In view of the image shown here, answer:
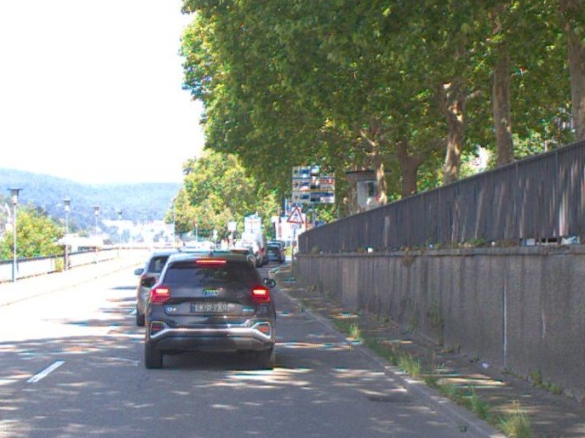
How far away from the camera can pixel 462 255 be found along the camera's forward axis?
20.0m

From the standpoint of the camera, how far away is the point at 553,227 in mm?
15217

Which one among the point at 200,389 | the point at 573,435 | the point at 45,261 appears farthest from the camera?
the point at 45,261

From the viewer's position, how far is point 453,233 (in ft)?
71.0

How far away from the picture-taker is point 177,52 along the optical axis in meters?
63.2

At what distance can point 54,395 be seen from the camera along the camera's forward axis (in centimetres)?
1490

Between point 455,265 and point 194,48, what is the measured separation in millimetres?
44207

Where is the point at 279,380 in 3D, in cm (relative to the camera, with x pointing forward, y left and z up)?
(1710, 16, -192)

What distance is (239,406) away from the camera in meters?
14.1

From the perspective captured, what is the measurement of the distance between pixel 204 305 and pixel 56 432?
20.0 ft

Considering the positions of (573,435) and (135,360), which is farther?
(135,360)

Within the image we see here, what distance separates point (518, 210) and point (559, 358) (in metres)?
3.25

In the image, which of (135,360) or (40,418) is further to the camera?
(135,360)

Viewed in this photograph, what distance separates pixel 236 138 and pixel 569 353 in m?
49.5

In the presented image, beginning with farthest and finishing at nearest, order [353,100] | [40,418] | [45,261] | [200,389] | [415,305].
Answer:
[45,261]
[353,100]
[415,305]
[200,389]
[40,418]

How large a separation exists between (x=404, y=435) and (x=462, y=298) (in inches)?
320

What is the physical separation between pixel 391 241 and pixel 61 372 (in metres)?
13.3

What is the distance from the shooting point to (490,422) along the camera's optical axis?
11720 millimetres

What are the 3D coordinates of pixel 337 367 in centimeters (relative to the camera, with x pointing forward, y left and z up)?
(1915, -62, -197)

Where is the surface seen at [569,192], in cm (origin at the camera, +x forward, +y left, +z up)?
(1453, -290, 27)

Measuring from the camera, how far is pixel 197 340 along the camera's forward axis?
702 inches

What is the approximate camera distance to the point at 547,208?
15381 millimetres

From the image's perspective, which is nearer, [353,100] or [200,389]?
[200,389]
